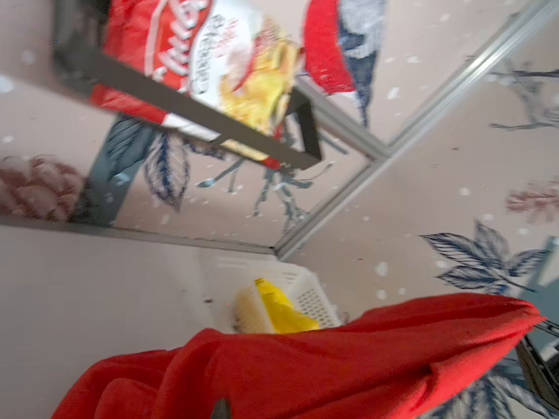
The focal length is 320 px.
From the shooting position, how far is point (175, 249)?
2.372ft

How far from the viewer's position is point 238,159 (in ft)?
2.353

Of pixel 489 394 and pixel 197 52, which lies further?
pixel 489 394

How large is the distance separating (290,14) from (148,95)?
1.047ft

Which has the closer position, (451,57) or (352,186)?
(451,57)

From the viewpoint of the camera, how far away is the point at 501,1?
0.738 meters

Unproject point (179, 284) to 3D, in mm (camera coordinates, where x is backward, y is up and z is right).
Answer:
(-663, -149, -216)

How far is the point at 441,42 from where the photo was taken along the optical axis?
29.40 inches

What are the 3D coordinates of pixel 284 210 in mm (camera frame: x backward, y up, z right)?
(-950, -4, 8)

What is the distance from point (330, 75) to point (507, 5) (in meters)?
0.395

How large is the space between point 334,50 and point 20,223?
2.072ft

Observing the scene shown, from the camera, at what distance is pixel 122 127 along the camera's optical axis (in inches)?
20.52

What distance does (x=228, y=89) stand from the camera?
1.336 ft

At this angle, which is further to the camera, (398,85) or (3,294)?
(398,85)

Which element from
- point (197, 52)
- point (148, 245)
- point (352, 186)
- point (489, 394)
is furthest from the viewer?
point (352, 186)

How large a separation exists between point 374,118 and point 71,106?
64.7cm

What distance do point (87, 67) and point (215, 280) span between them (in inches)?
21.82

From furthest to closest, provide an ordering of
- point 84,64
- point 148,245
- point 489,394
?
point 489,394 → point 148,245 → point 84,64

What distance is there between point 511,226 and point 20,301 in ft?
2.979

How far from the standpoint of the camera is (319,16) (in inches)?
22.40

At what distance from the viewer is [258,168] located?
77.2cm

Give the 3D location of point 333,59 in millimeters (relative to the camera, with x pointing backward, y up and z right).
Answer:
(-645, 260, 95)

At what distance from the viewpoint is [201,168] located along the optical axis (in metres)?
0.682
